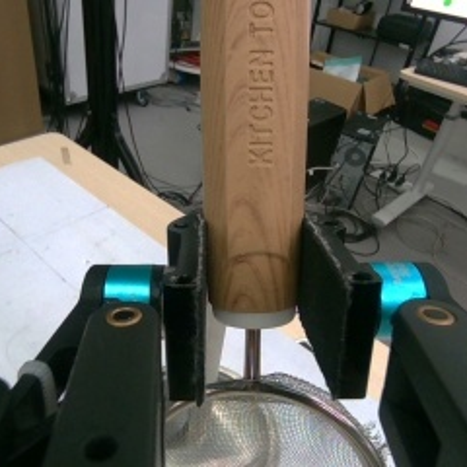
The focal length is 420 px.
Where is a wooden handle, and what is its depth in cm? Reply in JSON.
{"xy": [255, 30], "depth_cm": 9.1}
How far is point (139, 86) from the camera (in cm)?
242.8
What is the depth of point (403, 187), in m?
1.982
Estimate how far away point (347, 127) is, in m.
1.692
